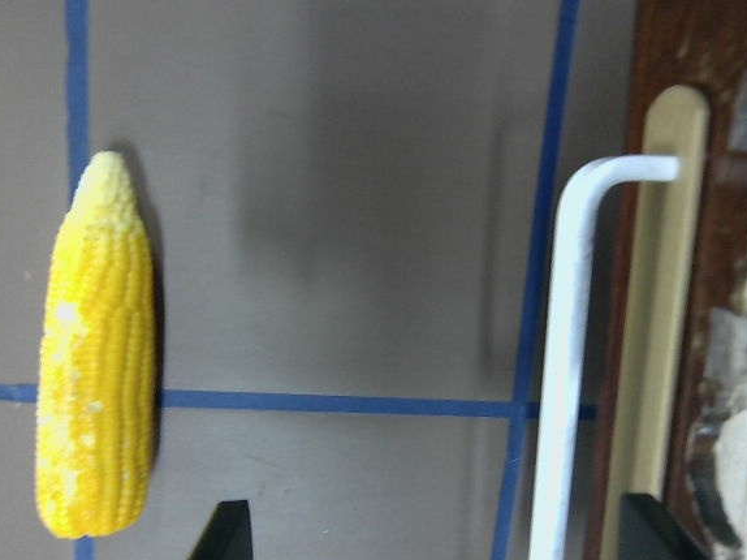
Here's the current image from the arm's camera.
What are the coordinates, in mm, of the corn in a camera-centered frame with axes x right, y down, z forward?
-132, 35, 274

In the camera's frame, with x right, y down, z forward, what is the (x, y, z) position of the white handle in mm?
59, 25, 193

